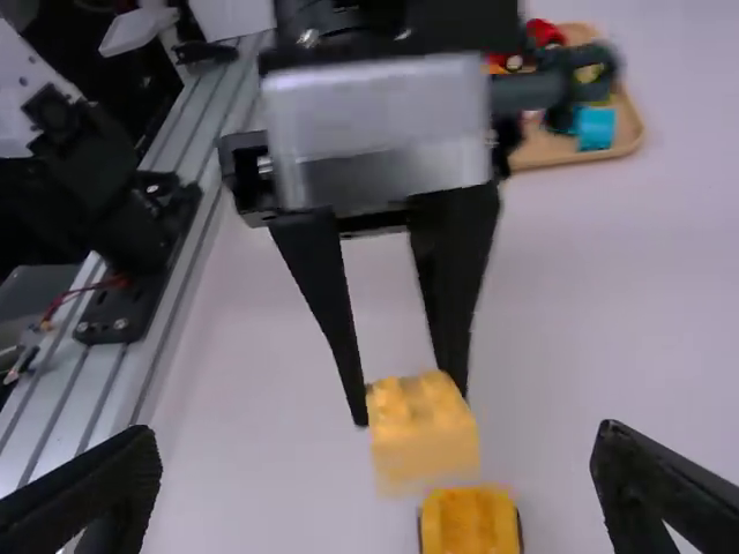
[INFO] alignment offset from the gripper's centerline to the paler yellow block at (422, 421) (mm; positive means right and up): (15, -26)
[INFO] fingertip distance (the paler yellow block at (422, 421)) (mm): 46
